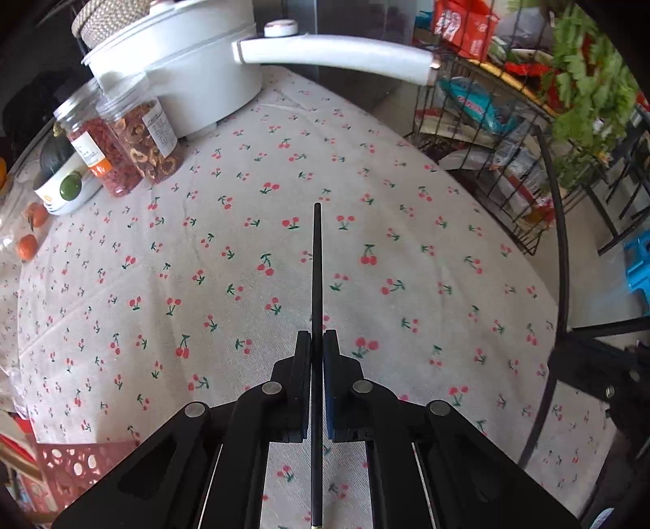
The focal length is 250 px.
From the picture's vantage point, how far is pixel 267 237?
0.624ft

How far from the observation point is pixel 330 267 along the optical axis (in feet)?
0.58

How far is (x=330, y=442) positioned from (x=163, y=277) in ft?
0.58

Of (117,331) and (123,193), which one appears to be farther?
(123,193)

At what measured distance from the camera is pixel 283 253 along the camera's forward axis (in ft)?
0.60

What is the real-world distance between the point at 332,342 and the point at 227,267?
0.11 metres

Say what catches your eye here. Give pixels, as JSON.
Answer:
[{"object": "white pot", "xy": [183, 77]}]

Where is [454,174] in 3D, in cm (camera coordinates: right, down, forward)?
(23.1, -16.9, 35.1)

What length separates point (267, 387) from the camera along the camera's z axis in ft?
0.26

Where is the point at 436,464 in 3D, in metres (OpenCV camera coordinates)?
(0.032, 0.051, 0.047)

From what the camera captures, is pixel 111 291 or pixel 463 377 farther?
pixel 111 291

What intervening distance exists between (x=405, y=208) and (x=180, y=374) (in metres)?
0.22

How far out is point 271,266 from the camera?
0.591 feet

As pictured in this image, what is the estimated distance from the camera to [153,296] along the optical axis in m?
0.17

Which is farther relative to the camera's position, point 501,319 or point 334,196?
point 334,196

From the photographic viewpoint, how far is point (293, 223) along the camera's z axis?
0.640 ft

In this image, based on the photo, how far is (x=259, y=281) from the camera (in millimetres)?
175

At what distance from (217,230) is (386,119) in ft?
2.72
